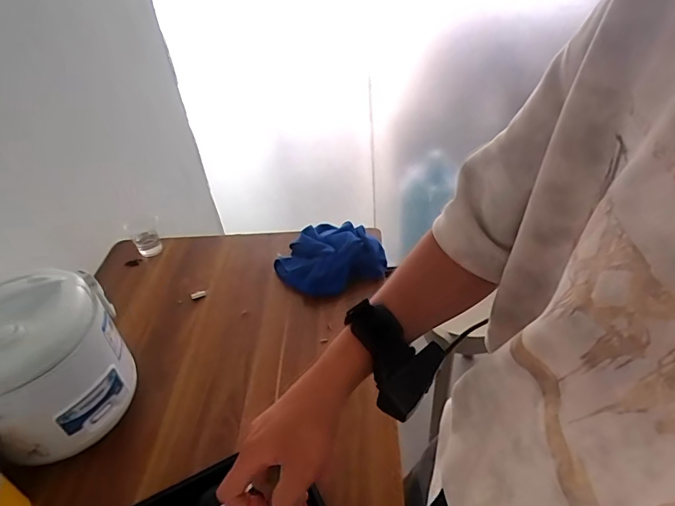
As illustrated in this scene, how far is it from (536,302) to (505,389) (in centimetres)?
8.6

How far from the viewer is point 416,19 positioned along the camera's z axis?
1263 millimetres

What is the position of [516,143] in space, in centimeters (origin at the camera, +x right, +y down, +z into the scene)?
(12.7, -7.8, 32.4)

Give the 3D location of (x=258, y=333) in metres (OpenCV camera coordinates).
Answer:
(-0.138, 0.142, 0.786)

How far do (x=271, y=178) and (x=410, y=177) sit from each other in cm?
57.1

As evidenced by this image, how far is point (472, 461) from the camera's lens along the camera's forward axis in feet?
1.092

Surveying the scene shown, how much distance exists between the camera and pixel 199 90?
3.449 feet

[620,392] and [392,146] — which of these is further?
[392,146]

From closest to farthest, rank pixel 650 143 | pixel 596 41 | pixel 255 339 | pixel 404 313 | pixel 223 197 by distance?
pixel 650 143 → pixel 596 41 → pixel 404 313 → pixel 255 339 → pixel 223 197

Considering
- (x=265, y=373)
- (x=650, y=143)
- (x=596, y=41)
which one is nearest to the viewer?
(x=650, y=143)

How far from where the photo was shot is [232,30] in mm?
878

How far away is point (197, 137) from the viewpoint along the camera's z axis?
1.244 metres

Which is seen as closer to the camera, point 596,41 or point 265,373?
point 596,41

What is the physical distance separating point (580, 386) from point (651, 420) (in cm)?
4.3

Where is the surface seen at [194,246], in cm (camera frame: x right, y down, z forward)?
(-32.8, -1.5, 102.5)

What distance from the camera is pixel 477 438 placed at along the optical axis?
0.344 m

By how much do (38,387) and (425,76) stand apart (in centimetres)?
131.7

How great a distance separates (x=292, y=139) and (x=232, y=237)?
22.94 inches

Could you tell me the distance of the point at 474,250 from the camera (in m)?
0.388

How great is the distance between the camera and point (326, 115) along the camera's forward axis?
1477mm

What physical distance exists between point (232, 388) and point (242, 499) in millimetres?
344

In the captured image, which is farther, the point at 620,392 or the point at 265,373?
the point at 265,373

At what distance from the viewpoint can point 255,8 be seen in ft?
2.772
